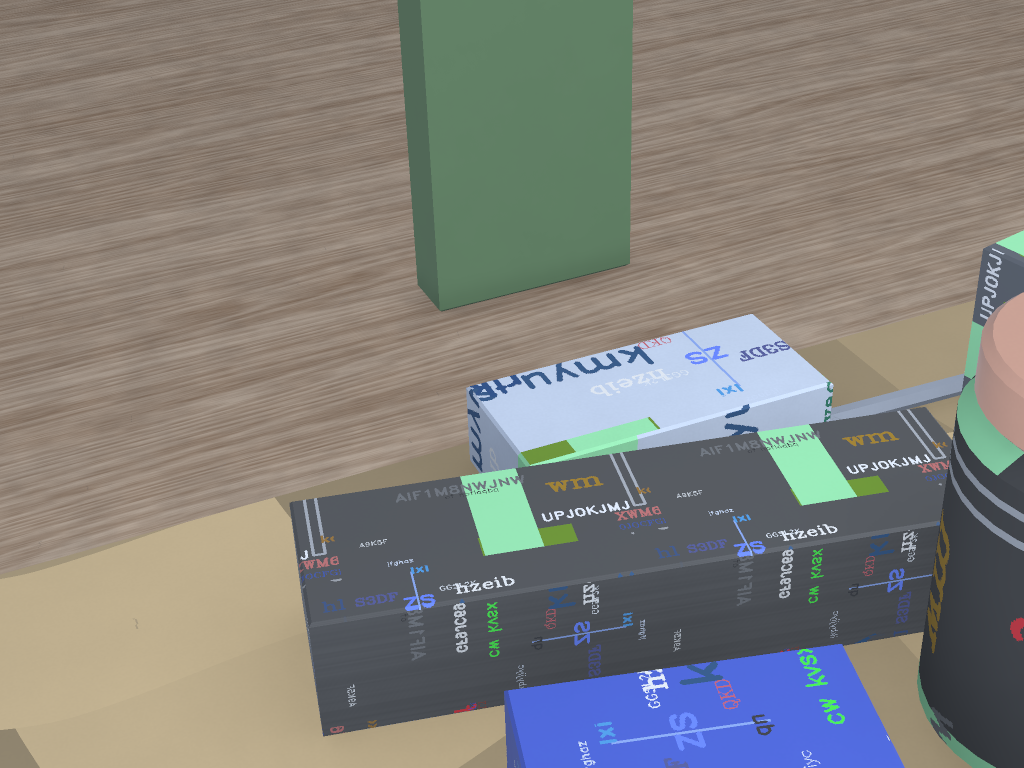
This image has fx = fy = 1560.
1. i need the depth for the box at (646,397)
About 43.9 centimeters from the camera.
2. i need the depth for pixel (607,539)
About 37.2 centimeters from the camera.
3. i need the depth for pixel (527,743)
About 32.7 centimeters from the camera.
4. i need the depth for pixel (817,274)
About 193.5 centimeters from the camera.
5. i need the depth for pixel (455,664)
About 36.5 centimeters from the camera.
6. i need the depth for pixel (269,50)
About 264.5 centimeters from the camera.
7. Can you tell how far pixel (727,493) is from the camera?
It's about 38.6 centimeters away.
